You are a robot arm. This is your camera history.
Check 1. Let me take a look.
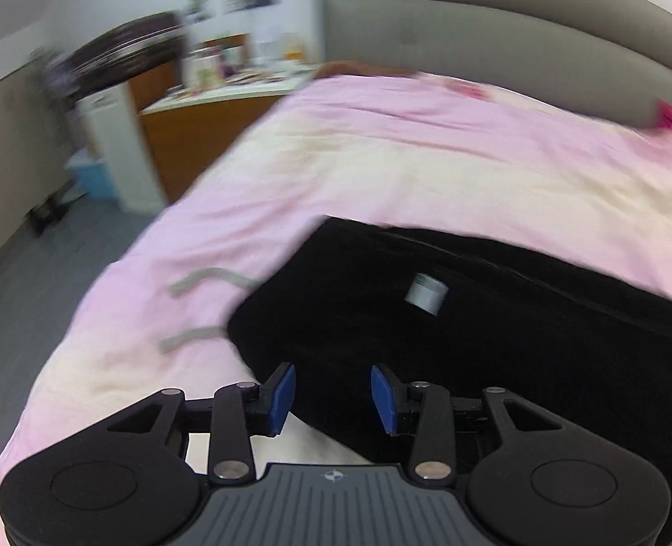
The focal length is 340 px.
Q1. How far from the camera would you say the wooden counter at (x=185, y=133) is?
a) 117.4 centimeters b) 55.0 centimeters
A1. a

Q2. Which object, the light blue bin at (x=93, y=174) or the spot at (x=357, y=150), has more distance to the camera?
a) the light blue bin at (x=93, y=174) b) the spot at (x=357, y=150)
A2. a

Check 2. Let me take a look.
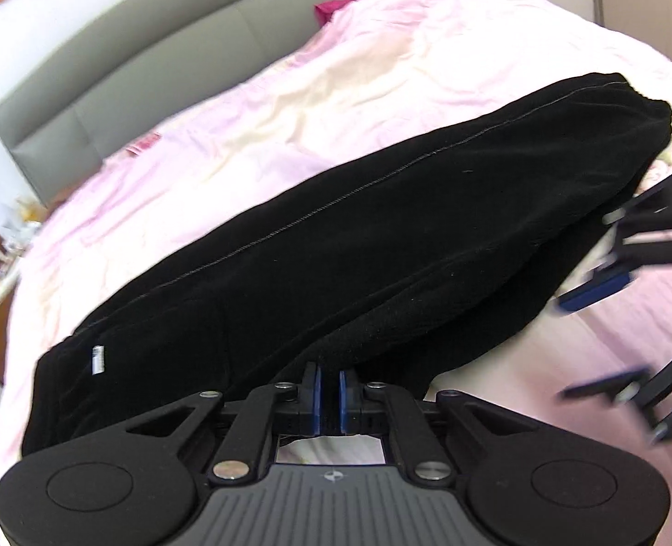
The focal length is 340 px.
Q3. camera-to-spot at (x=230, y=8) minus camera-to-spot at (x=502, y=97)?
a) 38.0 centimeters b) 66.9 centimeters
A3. a

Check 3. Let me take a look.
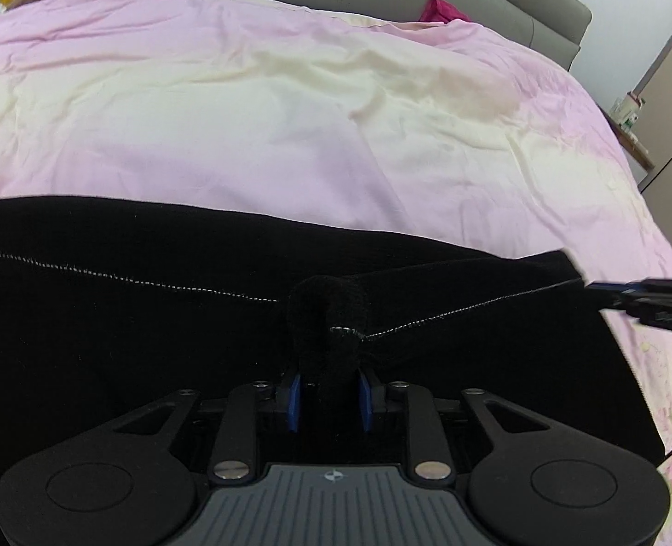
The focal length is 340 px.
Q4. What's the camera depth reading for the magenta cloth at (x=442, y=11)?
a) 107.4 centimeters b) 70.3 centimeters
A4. b

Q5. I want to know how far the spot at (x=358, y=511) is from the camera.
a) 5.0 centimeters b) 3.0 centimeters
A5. a

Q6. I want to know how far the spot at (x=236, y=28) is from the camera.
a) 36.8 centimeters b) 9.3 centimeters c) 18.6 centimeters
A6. a

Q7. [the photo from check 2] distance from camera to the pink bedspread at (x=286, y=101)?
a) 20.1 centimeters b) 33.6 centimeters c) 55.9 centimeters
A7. c

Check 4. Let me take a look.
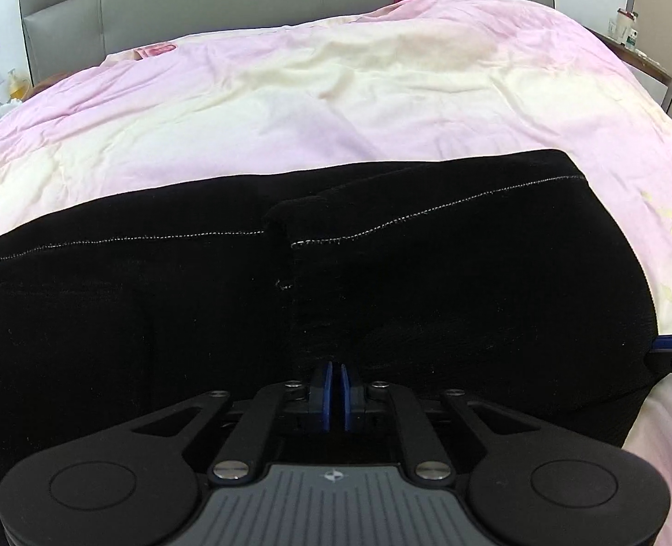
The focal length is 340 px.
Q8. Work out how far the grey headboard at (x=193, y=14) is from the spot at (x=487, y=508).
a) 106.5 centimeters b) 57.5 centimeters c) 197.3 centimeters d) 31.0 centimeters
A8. a

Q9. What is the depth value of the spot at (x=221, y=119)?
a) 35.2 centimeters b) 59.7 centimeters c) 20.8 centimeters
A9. a

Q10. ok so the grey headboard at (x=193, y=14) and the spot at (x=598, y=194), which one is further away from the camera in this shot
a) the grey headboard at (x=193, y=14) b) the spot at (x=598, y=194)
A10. a

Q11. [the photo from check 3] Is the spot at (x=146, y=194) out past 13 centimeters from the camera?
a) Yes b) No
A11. a

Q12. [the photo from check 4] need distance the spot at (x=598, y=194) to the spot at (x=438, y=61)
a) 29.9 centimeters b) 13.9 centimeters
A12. a

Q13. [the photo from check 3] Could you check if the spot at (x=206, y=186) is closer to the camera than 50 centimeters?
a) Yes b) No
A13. a

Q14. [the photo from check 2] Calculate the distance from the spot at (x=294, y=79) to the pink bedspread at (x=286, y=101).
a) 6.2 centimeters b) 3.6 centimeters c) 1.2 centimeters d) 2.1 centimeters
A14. a

